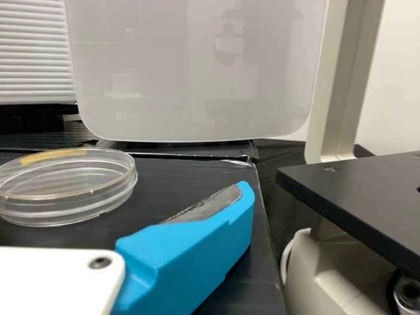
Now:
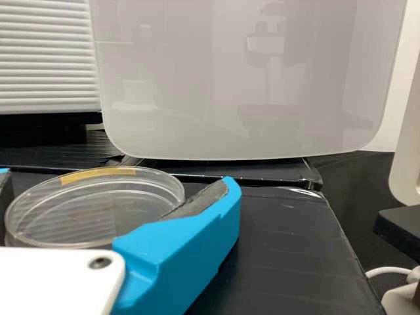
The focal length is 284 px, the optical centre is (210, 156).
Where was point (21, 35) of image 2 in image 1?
[6, 35]
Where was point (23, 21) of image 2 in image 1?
[8, 24]
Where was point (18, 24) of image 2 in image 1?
[4, 26]
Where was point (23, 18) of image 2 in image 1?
[8, 20]
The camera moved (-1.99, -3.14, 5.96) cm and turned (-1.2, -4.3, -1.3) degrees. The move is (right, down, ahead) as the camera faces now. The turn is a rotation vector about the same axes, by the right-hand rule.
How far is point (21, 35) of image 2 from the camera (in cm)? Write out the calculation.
Same point in image 1: (6, 35)
Lens distortion: small
Corrected for the turn = (6, 35) rotated by (1.2, 4.3, 1.3) degrees = (38, 30)
Parallax in x = 38 - 21 = 17 px
Pixels from centre = 38 - 210 = -172 px
Depth = (focal length × move right - pixels from centre × move ahead) / parallax = (284 × (-1.99) - (-172) × 5.96) / 17 = (-565.16 - (-1025.12)) / 17 = 459.96 / 17 = 27.1 cm
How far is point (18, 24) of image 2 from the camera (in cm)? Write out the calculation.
Same point in image 1: (4, 26)
Lens distortion: small
Corrected for the turn = (4, 26) rotated by (1.2, 4.3, 1.3) degrees = (36, 21)
Parallax in x = 36 - 18 = 18 px
Pixels from centre = 36 - 210 = -174 px
Depth = (focal length × move right - pixels from centre × move ahead) / parallax = (284 × (-1.99) - (-174) × 5.96) / 18 = (-565.16 - (-1037.04)) / 18 = 471.88 / 18 = 26.2 cm
